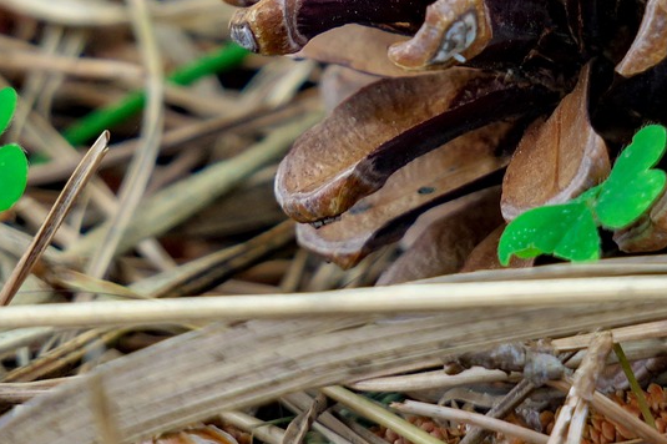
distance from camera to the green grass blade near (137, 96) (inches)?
6.8 inches.
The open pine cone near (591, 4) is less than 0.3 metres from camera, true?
yes
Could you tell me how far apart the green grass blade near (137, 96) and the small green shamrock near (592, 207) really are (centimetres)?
About 6.4 centimetres apart.
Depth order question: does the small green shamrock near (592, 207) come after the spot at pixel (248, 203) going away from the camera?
no
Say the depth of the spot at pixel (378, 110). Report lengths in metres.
0.142 metres.
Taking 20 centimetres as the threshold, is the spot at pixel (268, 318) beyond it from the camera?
no
